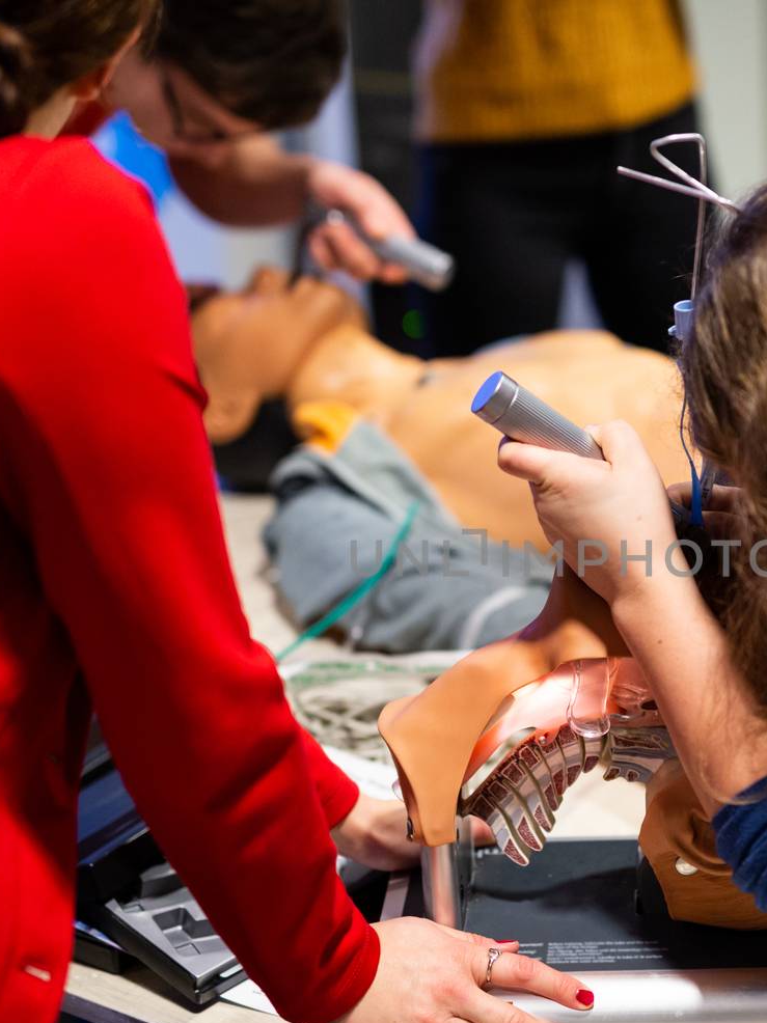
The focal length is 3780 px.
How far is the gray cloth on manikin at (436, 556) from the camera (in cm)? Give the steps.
Edge pixels: (266, 564), (551, 564)
True size ≈ 23.2 cm
Apparent size = 551 - 266 = 285 px
Depth = focal length · true size / apparent size = 3780 · 23.2 / 285 = 307.7 cm
